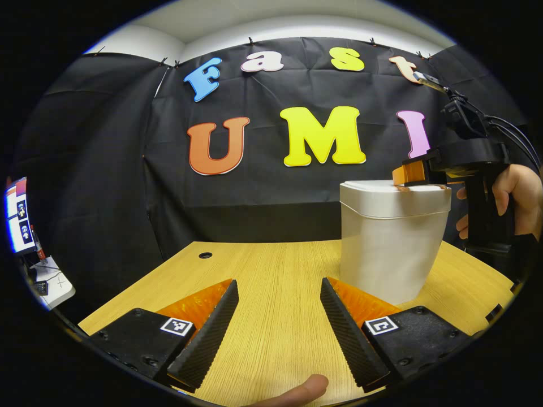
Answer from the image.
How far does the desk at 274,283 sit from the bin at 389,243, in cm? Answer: 31.6 cm.
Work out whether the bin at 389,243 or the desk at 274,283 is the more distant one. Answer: The desk.
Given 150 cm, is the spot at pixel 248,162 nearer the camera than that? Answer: Yes.
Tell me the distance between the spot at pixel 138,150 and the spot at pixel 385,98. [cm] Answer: 121.8 cm.
